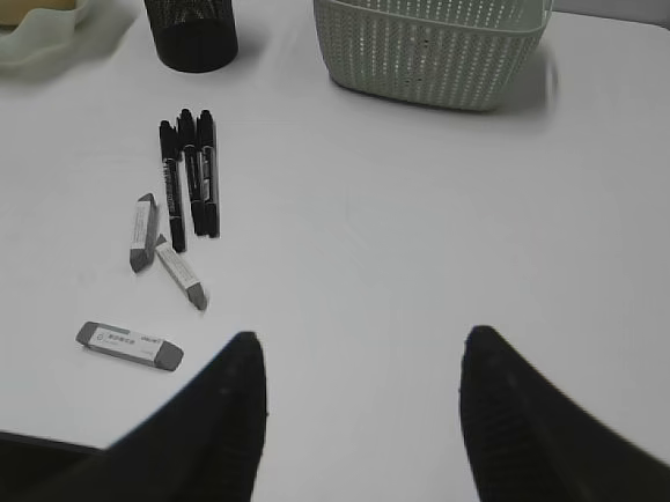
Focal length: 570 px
At full length, the eraser at (117, 341) measures close to 6 cm.
As far as I can tell, the basket is 47 cm from the camera.
